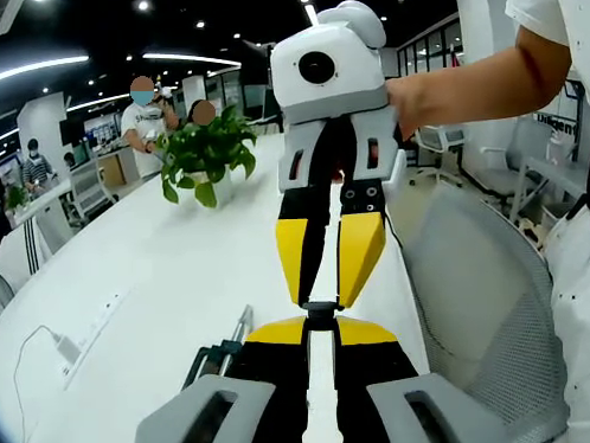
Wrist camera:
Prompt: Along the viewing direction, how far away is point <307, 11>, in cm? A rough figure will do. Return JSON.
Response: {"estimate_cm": 360}

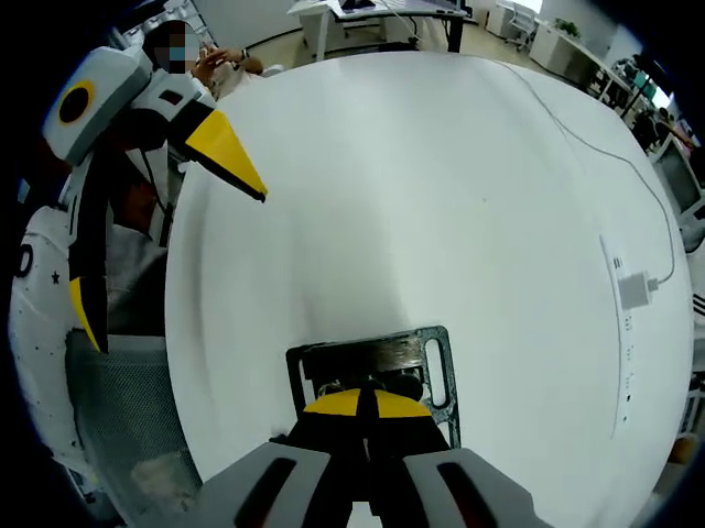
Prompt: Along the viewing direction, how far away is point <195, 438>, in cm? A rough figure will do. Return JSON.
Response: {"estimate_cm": 18}

